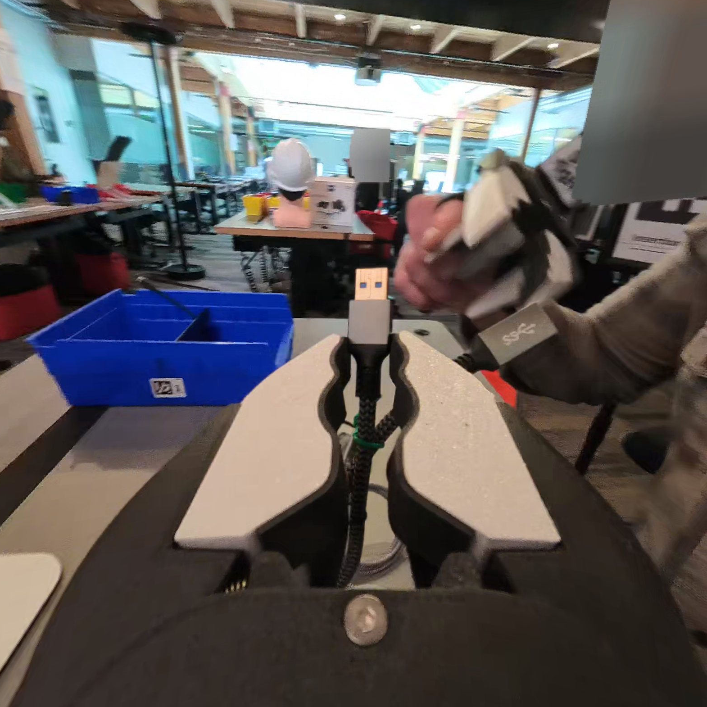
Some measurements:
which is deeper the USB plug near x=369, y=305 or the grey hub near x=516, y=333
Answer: The grey hub
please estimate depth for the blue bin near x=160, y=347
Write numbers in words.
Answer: Forty-six centimetres
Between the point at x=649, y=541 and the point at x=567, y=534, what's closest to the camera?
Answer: The point at x=567, y=534
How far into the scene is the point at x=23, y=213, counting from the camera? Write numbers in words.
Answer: Two hundred twelve centimetres
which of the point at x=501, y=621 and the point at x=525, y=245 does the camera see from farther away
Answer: The point at x=525, y=245
